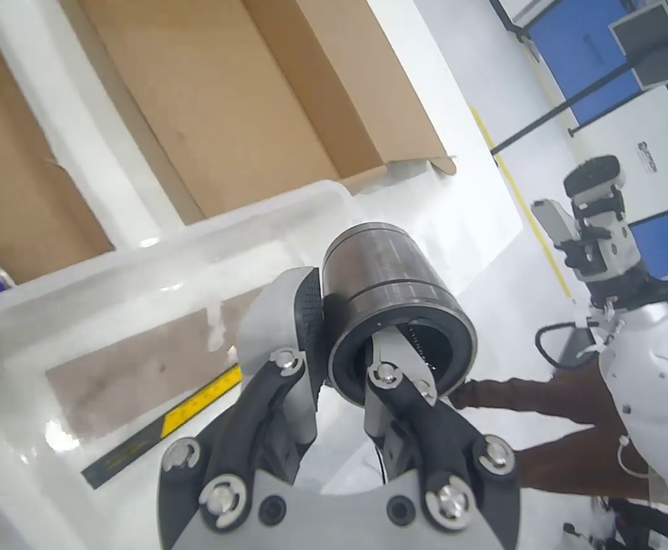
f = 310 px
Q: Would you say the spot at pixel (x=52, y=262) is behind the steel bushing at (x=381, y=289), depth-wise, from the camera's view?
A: yes
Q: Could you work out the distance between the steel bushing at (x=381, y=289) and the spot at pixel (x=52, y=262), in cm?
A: My estimate is 25 cm.
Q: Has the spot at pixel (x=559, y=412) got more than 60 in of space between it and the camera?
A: no
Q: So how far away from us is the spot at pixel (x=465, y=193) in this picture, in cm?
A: 56 cm, roughly.
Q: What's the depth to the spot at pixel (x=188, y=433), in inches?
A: The depth is 9 in.
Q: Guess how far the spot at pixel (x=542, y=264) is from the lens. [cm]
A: Roughly 225 cm from the viewpoint.
